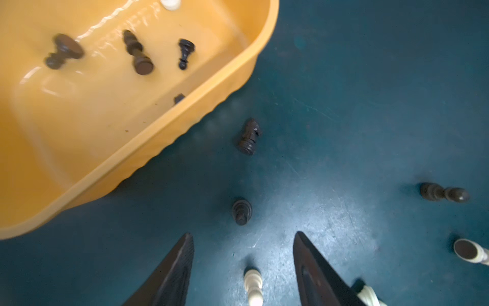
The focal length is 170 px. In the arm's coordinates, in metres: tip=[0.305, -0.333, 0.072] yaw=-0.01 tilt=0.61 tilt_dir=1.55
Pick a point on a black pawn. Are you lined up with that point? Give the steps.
Black pawn: pixel (241, 212)
Spot straight below the gripper: (242, 222)
Gap right in the picture ≈ 0.000 m
Gap up in the picture ≈ 0.007 m
Picture right, in the arm's axes = (cos(yaw), sin(yaw)) = (cos(-0.01), sin(-0.01)) = (1.000, -0.010)
Picture up, in the arm's axes = (-sin(yaw), cos(yaw)) = (0.010, 1.000)
Move = gap right × picture right + gap up × picture up = 0.000 × (1.000, -0.010) + 0.007 × (0.010, 1.000) = (0.000, 0.007) m
Target = tip + move = (0.305, -0.333) + (0.000, 0.007) = (0.305, -0.326) m
Distance to move = √(0.000² + 0.007²) = 0.007 m
Lined up (within 0.02 m)? 0.007 < 0.02, so yes
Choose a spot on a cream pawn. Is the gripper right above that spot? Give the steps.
Cream pawn: pixel (254, 288)
Spot straight below the gripper: (242, 222)
Gap right in the picture ≈ 0.009 m
Gap up in the picture ≈ -0.046 m
Picture right, in the arm's axes = (cos(yaw), sin(yaw)) = (cos(-0.01), sin(-0.01)) = (1.000, -0.010)
Picture up, in the arm's axes = (-sin(yaw), cos(yaw)) = (0.010, 1.000)
Move = gap right × picture right + gap up × picture up = 0.009 × (1.000, -0.010) + (-0.046) × (0.010, 1.000) = (0.009, -0.046) m
Target = tip + move = (0.305, -0.333) + (0.009, -0.046) = (0.314, -0.379) m
Distance to move = √(0.009² + (-0.046)²) = 0.047 m
Lined up (within 0.02 m)? 0.047 ≥ 0.02, so no
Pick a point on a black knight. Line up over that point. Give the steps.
Black knight: pixel (248, 137)
Spot straight below the gripper: (242, 222)
Gap right in the picture ≈ 0.006 m
Gap up in the picture ≈ 0.068 m
Picture right, in the arm's axes = (cos(yaw), sin(yaw)) = (cos(-0.01), sin(-0.01)) = (1.000, -0.010)
Picture up, in the arm's axes = (-sin(yaw), cos(yaw)) = (0.010, 1.000)
Move = gap right × picture right + gap up × picture up = 0.006 × (1.000, -0.010) + 0.068 × (0.010, 1.000) = (0.007, 0.068) m
Target = tip + move = (0.305, -0.333) + (0.007, 0.068) = (0.312, -0.265) m
Distance to move = √(0.007² + 0.068²) = 0.068 m
Lined up before moving (within 0.02 m)? 0.068 ≥ 0.02, so no
